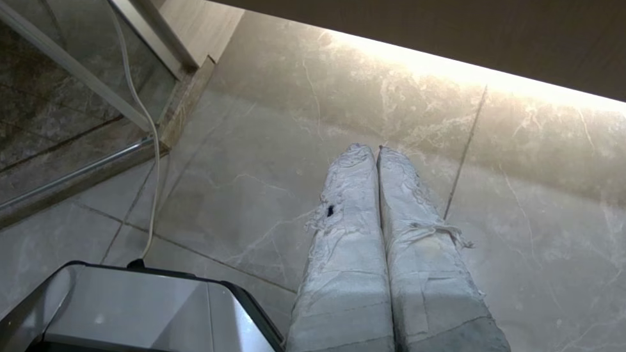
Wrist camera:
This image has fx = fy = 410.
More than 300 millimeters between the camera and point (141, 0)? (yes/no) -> yes
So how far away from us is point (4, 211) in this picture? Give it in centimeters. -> I'd estimate 80 centimeters.
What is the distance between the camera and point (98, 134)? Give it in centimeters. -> Maybe 84 centimeters.
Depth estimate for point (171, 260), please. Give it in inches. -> I'd estimate 29 inches.
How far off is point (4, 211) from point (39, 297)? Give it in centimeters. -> Just about 40 centimeters.
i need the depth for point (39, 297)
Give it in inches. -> Approximately 20 inches.
